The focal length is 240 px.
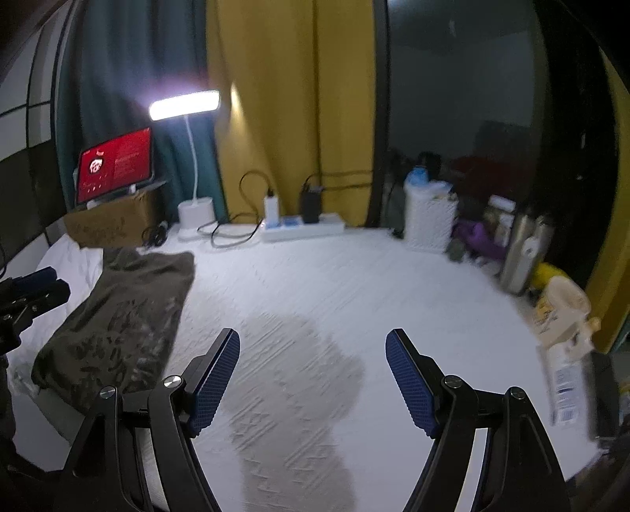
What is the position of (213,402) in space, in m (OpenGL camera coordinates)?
(-0.038, -0.051, -0.078)

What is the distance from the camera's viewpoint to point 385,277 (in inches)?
16.64

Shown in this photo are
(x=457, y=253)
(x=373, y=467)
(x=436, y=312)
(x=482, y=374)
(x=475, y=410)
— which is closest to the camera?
(x=475, y=410)

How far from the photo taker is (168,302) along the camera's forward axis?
0.334 metres

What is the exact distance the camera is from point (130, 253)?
38.7 centimetres

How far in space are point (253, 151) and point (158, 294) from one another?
0.340 metres

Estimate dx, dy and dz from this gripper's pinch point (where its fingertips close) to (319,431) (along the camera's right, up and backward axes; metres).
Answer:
(0.006, -0.130, -0.080)

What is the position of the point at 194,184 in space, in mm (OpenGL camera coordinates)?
(-298, 213, -533)

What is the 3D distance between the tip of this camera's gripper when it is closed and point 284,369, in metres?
0.171

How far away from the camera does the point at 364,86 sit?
34.5 cm

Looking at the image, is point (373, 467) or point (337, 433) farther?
point (337, 433)

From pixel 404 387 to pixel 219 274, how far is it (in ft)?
1.309

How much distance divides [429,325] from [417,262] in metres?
0.173

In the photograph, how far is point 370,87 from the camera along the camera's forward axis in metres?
0.344

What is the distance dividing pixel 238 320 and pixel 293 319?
80 millimetres

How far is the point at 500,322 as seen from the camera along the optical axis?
0.309 metres

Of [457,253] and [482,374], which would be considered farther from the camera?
[457,253]

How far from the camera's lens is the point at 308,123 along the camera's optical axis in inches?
17.98

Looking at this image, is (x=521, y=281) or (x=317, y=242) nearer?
(x=521, y=281)

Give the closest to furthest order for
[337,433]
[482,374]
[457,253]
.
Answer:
[337,433] → [482,374] → [457,253]

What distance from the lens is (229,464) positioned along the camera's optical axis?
170mm

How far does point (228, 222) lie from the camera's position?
61.0cm

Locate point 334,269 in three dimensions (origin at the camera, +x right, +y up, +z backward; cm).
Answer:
(4.0, 0.1, -44.7)

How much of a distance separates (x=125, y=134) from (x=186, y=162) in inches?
8.65

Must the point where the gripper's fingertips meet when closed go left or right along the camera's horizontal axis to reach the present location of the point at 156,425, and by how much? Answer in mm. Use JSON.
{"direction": "left", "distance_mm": 47}

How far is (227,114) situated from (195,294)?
0.372m

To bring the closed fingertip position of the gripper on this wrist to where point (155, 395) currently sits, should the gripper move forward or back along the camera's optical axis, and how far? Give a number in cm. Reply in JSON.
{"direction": "back", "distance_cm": 6.8}
